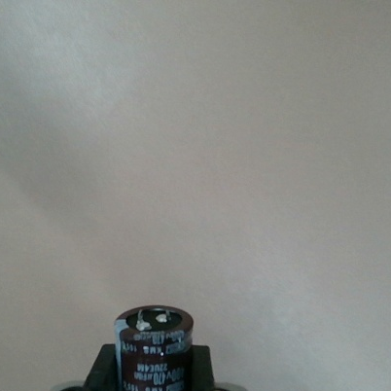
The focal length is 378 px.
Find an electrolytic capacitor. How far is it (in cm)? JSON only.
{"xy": [153, 355], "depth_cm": 12.8}
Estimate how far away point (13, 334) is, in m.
0.31
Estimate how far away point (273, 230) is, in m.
0.32
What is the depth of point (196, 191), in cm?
30.4
